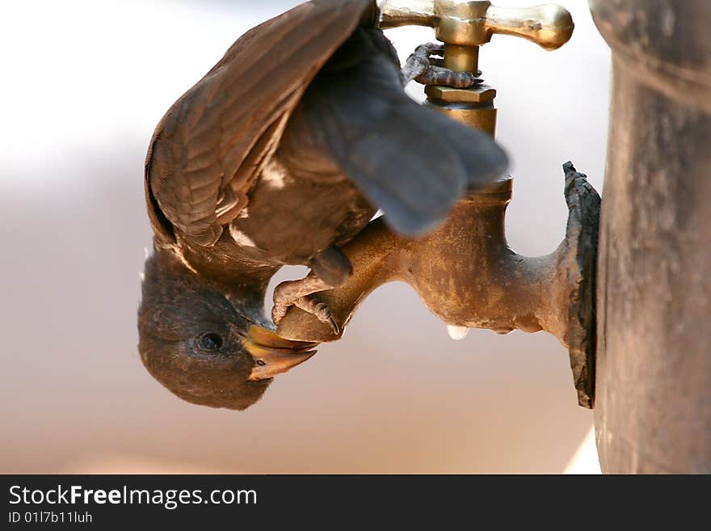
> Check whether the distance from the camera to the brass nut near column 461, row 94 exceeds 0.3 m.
yes
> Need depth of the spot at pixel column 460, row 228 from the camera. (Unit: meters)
0.520 m
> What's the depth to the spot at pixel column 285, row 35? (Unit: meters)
0.453 m
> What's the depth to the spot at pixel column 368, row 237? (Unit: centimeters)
54.0 cm
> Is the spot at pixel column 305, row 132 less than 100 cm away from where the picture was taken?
yes
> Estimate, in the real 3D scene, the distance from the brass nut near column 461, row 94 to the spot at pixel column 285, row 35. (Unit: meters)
0.075 m
